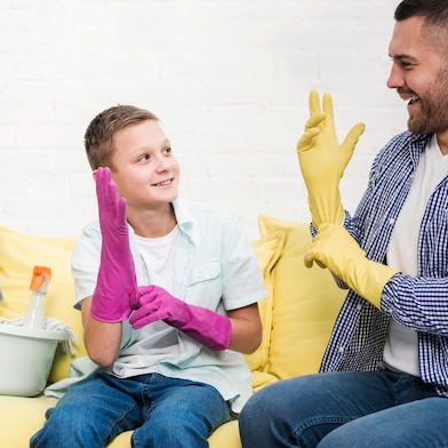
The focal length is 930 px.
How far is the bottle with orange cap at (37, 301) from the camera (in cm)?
215.6
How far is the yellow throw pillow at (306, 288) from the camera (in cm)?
227.1
